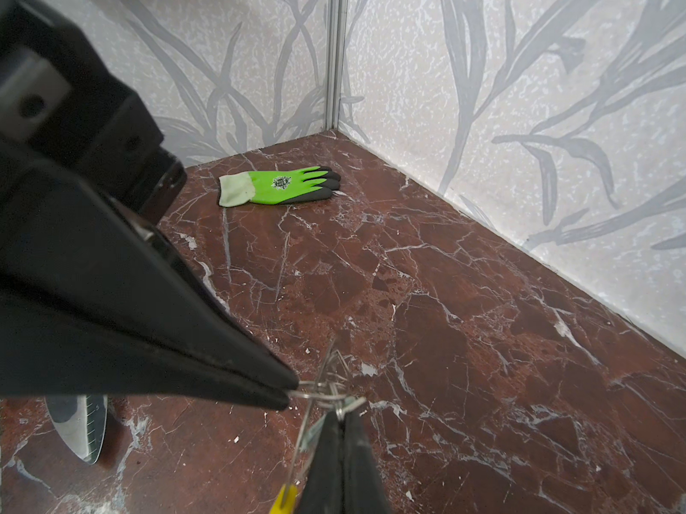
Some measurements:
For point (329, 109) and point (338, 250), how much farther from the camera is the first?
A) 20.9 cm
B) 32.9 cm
B
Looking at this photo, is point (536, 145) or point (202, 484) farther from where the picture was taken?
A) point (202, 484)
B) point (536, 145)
B
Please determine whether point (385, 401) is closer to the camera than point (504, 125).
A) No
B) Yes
B
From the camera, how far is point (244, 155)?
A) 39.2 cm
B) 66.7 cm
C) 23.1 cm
B
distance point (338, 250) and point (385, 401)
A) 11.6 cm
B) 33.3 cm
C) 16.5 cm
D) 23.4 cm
D
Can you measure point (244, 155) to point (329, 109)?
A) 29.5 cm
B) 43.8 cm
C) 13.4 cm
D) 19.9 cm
A
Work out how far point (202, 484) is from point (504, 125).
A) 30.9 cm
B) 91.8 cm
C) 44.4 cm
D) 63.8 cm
D
